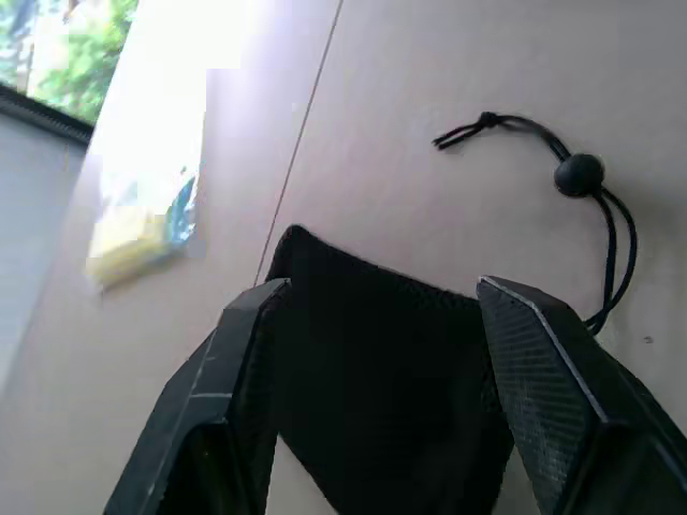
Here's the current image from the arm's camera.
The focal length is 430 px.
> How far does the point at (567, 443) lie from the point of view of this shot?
63mm.
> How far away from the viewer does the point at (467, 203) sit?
190mm.
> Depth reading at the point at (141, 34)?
509mm.
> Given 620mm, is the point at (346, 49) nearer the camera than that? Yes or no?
Yes.
